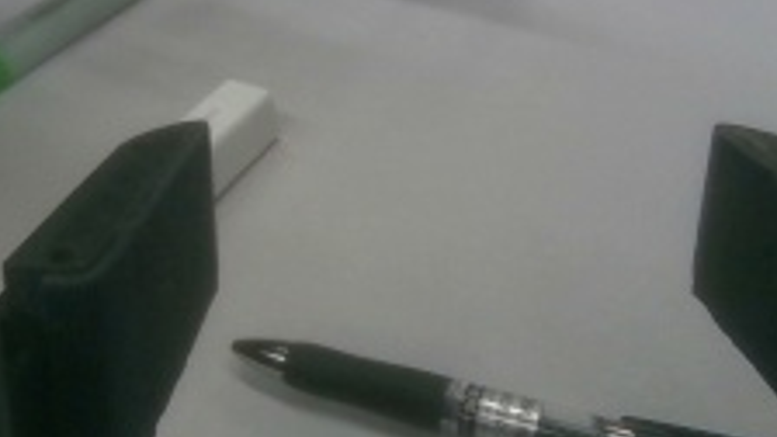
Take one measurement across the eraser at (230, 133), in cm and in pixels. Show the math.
Actual span ≈ 2.4 cm
Endpoints: (201, 104), (255, 158)
Span in the image = √((255 - 201)² + (158 - 104)²) = 76 px
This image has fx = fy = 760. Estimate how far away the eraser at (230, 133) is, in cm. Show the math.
Depth = focal length · actual span / span in the image = 760 · 2.4 / 76 = 24.0 cm
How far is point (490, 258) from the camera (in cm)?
20.8
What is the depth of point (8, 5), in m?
0.347
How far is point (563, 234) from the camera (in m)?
0.212
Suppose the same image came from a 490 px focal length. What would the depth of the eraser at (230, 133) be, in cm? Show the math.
Depth = focal length · actual span / span in the image = 490 · 2.4 / 76 = 15.5 cm
